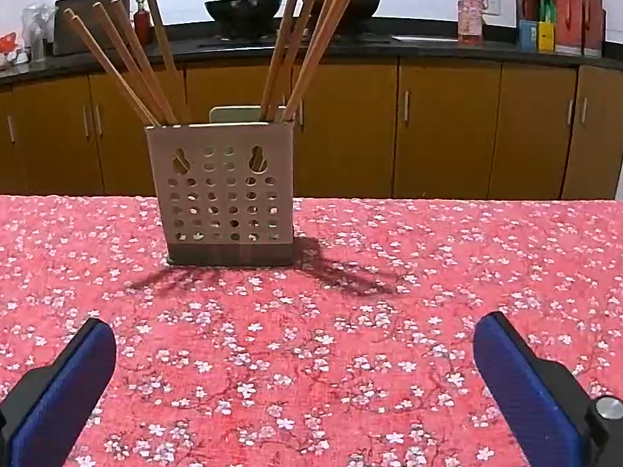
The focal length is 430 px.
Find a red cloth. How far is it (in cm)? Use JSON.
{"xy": [294, 462], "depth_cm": 21.8}
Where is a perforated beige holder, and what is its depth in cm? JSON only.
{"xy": [224, 178], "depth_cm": 38.6}
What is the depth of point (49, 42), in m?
1.869
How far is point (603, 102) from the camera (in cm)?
151.3
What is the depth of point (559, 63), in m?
1.466
